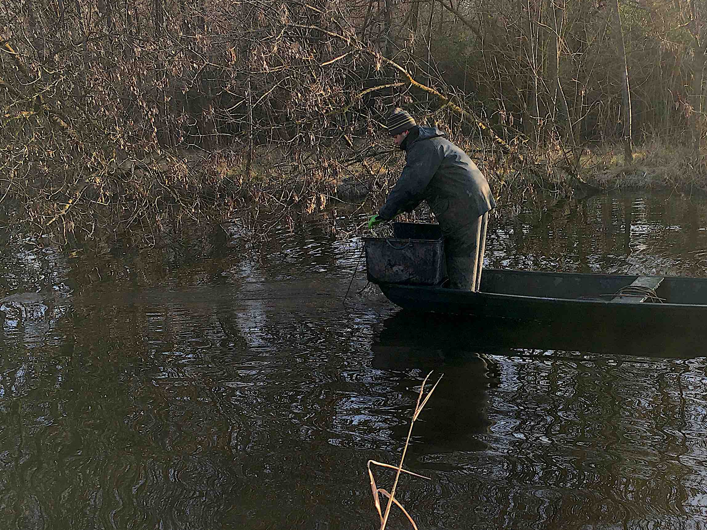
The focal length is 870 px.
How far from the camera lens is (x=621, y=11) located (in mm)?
16708

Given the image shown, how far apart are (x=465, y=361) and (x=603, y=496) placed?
2526mm

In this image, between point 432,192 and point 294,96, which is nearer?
point 432,192

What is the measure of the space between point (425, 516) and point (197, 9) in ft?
30.6

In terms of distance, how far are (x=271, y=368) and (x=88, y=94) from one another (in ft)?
19.7

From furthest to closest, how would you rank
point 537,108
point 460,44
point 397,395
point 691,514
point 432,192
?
1. point 460,44
2. point 537,108
3. point 432,192
4. point 397,395
5. point 691,514

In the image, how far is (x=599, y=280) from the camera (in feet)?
24.9

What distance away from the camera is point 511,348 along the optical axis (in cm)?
682

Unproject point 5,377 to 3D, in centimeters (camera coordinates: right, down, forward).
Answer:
(-261, 86, 692)

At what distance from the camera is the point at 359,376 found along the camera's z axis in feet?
21.0

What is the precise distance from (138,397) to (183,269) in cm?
448

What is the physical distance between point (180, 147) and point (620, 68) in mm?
8902

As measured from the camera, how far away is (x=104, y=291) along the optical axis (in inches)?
380

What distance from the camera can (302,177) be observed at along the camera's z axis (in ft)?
35.8

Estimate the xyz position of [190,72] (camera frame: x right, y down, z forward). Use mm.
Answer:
(-2012, -2403, 11287)

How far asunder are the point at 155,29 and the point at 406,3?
21.9ft

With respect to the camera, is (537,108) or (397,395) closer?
(397,395)

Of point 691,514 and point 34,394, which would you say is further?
point 34,394

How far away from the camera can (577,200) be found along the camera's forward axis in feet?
47.5

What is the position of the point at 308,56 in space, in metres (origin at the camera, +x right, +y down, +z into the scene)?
(-0.49, -2.37, 10.13)

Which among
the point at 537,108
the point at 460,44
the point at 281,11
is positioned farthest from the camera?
the point at 460,44

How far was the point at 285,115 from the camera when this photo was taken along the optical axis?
11.6 meters

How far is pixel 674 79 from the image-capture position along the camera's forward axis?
1635 centimetres
